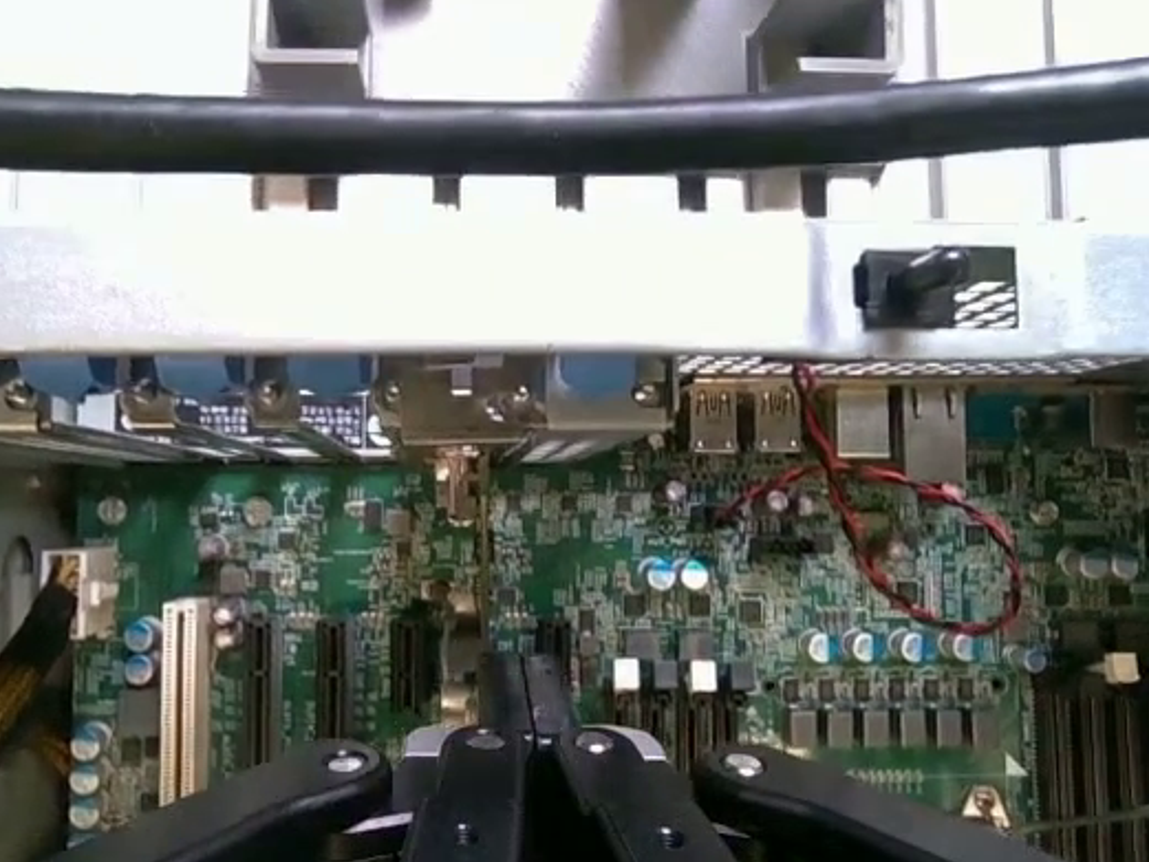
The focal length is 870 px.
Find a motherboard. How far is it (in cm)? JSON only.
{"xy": [702, 627], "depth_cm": 24.7}
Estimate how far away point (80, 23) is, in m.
0.273
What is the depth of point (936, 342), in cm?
10.2
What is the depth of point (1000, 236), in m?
0.102
